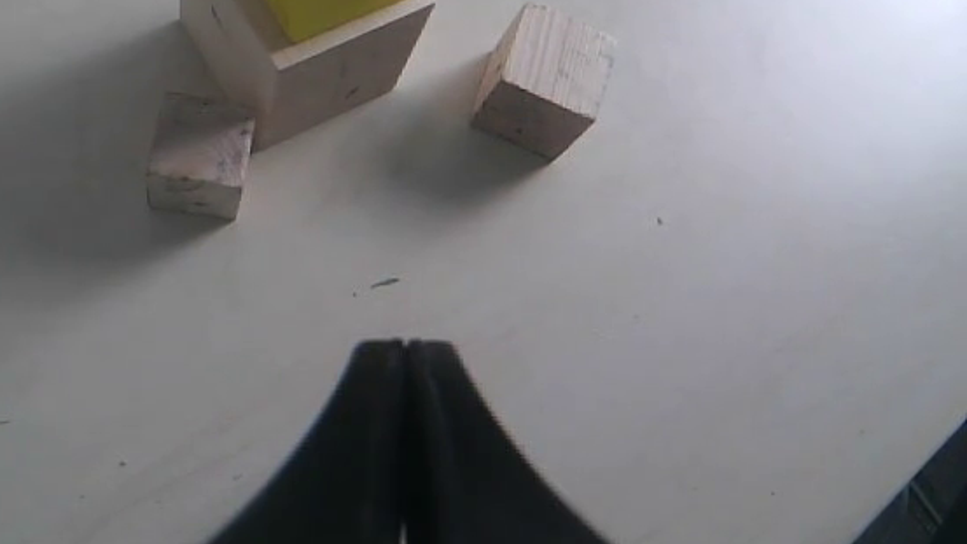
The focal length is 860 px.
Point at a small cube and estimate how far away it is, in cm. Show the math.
Position in the image: (203, 135)
Opposite edges: (190, 212), (208, 98)
Apparent size = √((208 - 190)² + (212 - 98)²) = 115 px
True size ≈ 5.1 cm
Depth = focal length · true size / apparent size = 860 · 5.1 / 115 = 38.1 cm
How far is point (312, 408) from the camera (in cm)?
36.6
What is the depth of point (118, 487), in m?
0.337
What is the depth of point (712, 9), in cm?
50.7
